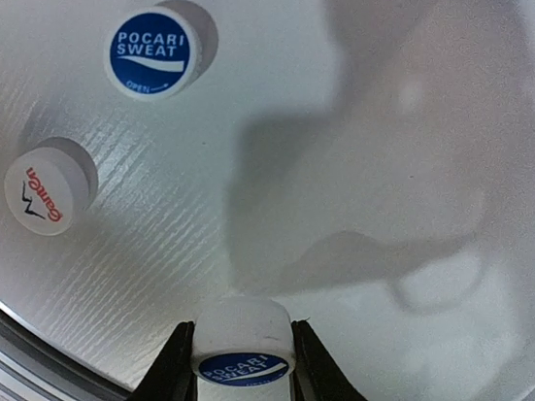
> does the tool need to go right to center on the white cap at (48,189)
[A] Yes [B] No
[B]
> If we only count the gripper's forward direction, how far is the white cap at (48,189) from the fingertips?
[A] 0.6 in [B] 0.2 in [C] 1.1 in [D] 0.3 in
[C]
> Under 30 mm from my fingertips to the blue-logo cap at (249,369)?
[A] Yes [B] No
[A]
